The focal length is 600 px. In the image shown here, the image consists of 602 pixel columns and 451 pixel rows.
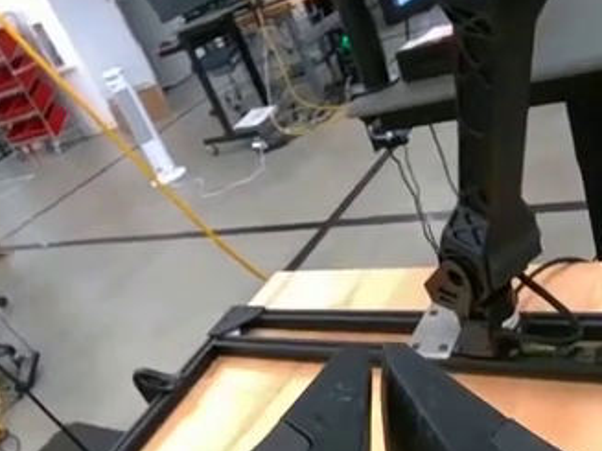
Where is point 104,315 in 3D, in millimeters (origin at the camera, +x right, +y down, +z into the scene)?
(-1015, 471, 3108)

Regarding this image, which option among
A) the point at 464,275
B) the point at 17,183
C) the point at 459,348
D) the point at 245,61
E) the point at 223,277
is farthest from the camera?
the point at 17,183

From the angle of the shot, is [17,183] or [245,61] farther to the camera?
[17,183]

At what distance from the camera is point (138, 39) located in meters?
6.017

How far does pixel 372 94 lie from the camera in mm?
1019

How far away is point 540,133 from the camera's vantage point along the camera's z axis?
305.7 centimetres

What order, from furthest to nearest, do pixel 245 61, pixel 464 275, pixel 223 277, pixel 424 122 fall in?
pixel 245 61, pixel 223 277, pixel 424 122, pixel 464 275

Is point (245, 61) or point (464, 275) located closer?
point (464, 275)

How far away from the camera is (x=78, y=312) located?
325.4 cm

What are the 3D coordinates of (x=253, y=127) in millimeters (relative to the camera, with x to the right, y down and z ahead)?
(-351, -727, 4571)

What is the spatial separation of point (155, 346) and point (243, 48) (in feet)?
8.977

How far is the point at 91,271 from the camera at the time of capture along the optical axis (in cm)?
370.7

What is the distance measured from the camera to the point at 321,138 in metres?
4.214

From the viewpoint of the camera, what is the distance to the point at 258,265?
2.935 m

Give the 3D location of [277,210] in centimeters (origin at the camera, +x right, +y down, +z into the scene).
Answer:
(-13.1, -8.0, 344.1)

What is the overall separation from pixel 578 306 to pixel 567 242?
1748 mm

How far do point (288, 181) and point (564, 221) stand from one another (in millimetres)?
1832

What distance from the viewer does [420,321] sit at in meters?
0.641

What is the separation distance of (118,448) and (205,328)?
77.05 inches

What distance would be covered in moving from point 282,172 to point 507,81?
11.740 ft

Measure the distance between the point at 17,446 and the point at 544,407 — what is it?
94.06 inches

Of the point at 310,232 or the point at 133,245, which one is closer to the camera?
the point at 310,232

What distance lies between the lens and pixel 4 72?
6.122 meters
